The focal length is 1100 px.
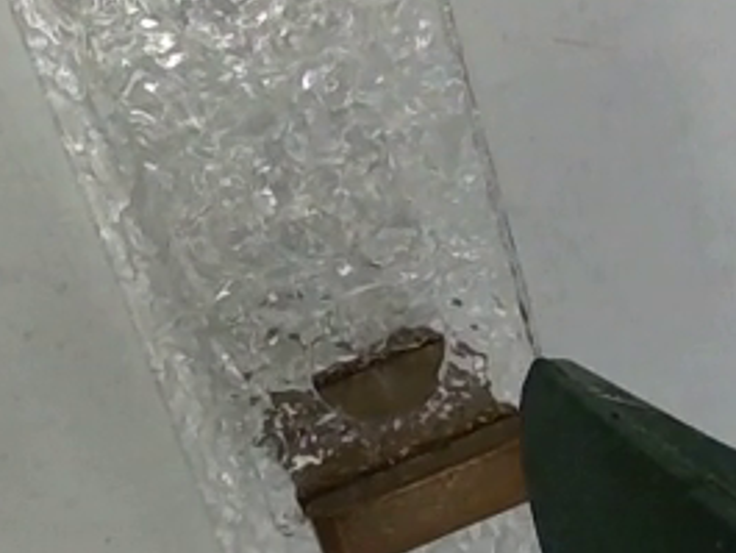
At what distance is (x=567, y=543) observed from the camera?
5.32 inches

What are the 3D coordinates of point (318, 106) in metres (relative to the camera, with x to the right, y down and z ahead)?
(-0.012, -0.039, 0.250)

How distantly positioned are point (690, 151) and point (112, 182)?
0.182 meters

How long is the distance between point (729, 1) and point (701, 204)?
0.209 feet

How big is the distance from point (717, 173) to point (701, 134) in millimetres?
15

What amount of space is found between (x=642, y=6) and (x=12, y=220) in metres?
0.198

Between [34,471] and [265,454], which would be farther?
[34,471]

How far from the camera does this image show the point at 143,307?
1.044 ft

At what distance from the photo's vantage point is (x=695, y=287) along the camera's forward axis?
374 mm

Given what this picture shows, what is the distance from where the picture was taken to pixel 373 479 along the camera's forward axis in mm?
273

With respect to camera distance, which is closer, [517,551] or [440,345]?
[440,345]

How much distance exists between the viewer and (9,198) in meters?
0.299

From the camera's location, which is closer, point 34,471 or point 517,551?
point 34,471

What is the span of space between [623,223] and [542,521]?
0.752 feet

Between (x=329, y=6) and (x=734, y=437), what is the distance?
23.4 cm

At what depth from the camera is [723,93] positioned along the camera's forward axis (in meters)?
0.356

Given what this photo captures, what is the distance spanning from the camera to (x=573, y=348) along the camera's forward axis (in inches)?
14.44

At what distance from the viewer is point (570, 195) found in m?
0.351

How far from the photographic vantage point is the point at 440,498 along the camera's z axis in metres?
0.270

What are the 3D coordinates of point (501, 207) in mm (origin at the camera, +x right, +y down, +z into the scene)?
(40, -22, 345)

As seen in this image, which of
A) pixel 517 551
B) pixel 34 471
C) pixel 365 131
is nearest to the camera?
pixel 365 131

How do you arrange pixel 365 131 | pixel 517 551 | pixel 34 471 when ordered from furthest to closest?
pixel 517 551
pixel 34 471
pixel 365 131

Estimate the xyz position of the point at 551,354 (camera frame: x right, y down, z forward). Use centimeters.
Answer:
(5.8, 2.5, 36.5)
